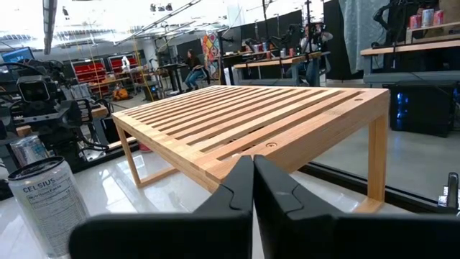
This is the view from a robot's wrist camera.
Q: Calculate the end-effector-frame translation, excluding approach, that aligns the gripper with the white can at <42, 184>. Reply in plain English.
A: Translate 8.7 inches to the left and 3.7 inches down.
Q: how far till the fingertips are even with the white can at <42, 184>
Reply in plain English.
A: The white can at <42, 184>: 4.9 inches.
